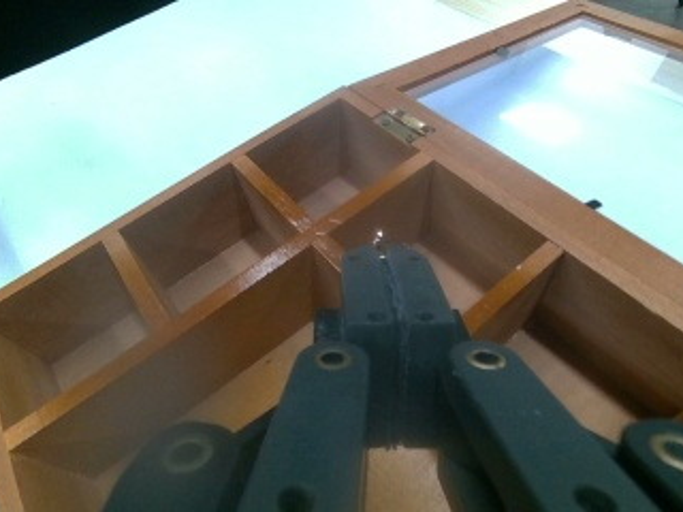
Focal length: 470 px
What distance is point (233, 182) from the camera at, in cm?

21.4 cm

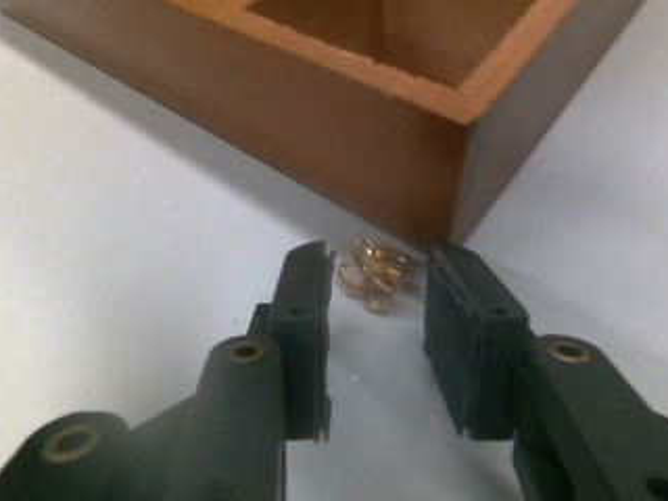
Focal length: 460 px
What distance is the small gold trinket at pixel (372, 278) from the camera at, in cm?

11.9 cm

